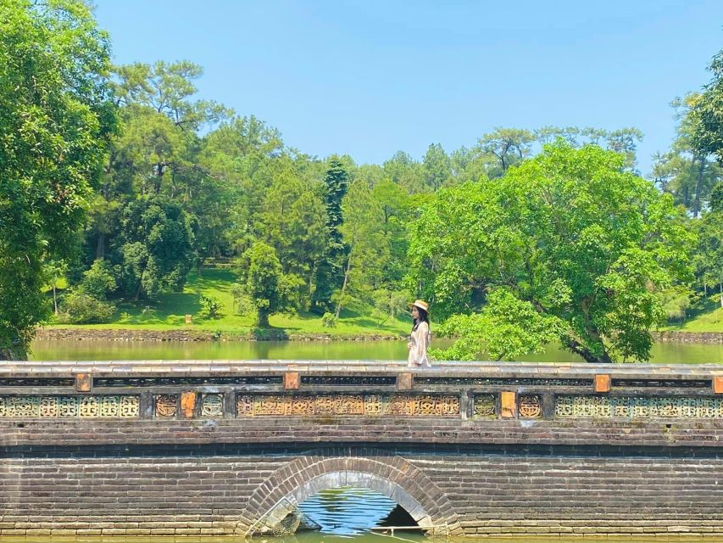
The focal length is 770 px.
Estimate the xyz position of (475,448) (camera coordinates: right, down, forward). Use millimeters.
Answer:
(1447, 2235, 9680)

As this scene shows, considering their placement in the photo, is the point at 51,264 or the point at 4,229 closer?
the point at 4,229

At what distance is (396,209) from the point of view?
217ft

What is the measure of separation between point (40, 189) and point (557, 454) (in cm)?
1121

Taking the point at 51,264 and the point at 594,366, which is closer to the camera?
the point at 594,366

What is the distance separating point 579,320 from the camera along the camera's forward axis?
739 inches

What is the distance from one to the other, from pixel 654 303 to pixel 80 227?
13.7m

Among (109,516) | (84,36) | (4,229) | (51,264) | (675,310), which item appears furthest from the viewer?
(675,310)

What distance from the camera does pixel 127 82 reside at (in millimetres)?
61938

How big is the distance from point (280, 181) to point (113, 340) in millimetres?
18900

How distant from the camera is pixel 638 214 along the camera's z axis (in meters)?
19.1

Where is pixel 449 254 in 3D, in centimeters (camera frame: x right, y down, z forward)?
(245, -46, 2127)

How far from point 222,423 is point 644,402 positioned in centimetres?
538

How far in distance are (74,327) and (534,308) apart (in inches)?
1415

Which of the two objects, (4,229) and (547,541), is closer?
(547,541)

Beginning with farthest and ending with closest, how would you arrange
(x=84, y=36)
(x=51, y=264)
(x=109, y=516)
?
(x=51, y=264)
(x=84, y=36)
(x=109, y=516)

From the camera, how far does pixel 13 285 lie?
54.4 ft

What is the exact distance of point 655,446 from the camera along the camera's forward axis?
382 inches

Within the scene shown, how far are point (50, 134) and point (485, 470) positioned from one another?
11112mm

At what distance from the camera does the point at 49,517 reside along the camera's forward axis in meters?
9.33

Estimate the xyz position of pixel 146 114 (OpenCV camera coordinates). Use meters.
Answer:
(-16.82, -12.22, 59.81)

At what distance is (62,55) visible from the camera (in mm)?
17031

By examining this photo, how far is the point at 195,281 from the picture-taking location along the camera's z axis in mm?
62156
